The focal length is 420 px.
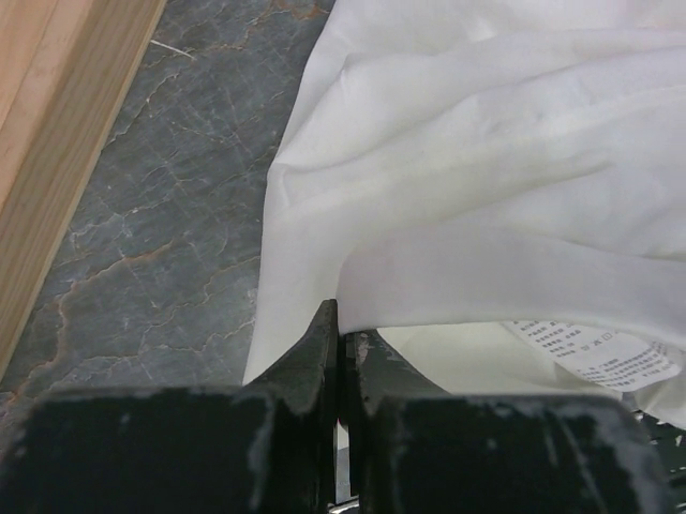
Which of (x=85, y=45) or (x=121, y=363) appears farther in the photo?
(x=121, y=363)

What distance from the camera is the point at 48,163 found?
8.81 inches

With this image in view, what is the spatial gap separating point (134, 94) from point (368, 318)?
0.750 ft

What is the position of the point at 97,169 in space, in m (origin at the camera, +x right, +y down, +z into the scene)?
(-0.158, -0.054, 0.259)

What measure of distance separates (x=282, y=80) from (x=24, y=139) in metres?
0.141

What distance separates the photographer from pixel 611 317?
12.9 centimetres

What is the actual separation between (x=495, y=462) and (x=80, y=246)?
288 millimetres

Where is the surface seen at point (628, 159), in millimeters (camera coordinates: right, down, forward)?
(107, -37, 159)

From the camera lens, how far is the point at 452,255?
140 mm

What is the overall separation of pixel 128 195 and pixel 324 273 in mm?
149

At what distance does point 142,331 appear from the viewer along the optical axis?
0.837 ft

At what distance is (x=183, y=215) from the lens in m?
0.257

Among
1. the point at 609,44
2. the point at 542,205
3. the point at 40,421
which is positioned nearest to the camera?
the point at 40,421

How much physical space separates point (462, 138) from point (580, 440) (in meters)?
0.156

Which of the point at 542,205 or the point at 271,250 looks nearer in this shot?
the point at 542,205

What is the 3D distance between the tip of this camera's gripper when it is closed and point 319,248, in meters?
0.051

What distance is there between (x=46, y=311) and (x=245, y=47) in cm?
20.5

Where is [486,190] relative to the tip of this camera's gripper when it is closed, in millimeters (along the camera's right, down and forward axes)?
(58, -46, 20)

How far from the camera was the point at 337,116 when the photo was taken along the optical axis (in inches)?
8.10

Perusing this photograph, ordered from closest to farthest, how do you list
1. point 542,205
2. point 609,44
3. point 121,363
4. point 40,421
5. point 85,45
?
point 40,421 < point 542,205 < point 609,44 < point 85,45 < point 121,363

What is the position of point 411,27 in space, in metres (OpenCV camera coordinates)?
(0.033, -0.122, 0.222)

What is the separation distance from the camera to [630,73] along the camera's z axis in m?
0.157

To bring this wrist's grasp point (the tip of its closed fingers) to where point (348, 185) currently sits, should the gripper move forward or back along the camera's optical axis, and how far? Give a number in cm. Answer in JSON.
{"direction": "forward", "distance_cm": 4.1}

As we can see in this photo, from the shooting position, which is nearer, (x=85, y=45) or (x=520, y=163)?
(x=520, y=163)

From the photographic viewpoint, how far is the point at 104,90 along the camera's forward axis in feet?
0.791

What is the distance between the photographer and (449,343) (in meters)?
0.197

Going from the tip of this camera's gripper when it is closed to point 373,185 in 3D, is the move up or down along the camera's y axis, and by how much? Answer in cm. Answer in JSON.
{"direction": "up", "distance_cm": 5.1}
